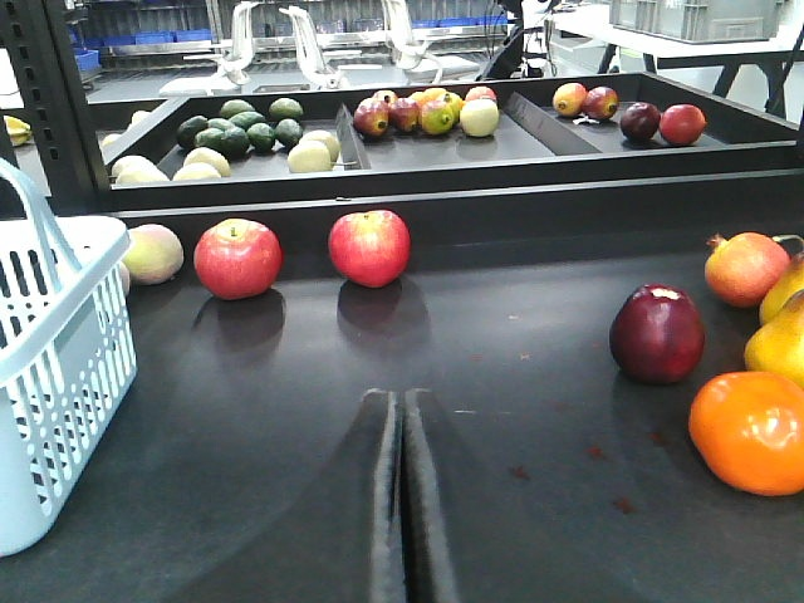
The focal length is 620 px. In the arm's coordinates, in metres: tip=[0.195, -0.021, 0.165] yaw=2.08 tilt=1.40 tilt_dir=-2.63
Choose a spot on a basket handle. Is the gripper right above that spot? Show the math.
Basket handle: pixel (34, 204)
Going straight down, the gripper lands: below the picture
Offset right in the picture ≈ -0.238 m
Offset up in the picture ≈ 0.299 m
Picture right, in the arm's axes = (cos(yaw), sin(yaw)) = (cos(2.08), sin(2.08)) = (-0.487, 0.873)
Picture up, in the arm's axes = (-sin(yaw), cos(yaw)) = (-0.873, -0.487)
Move = offset right × picture right + offset up × picture up = -0.238 × (-0.487, 0.873) + 0.299 × (-0.873, -0.487) = (-0.145, -0.353) m
Goal = tip + move = (0.195, -0.021) + (-0.145, -0.353) = (0.050, -0.374) m
Length of the move = √((-0.145)² + (-0.353)²) = 0.382 m
Lined up (within 0.02 m)? 0.382 ≥ 0.02, so no
